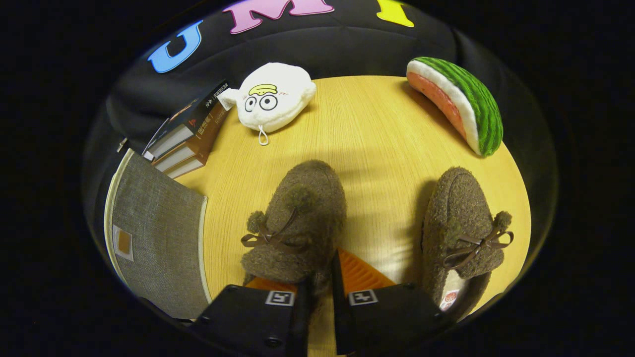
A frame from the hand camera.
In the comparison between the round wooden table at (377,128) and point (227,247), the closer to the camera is point (227,247).
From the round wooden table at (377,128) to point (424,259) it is 9.2 inches.
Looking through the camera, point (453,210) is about 4.1 inches away.
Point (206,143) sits 11.9 inches from the camera.
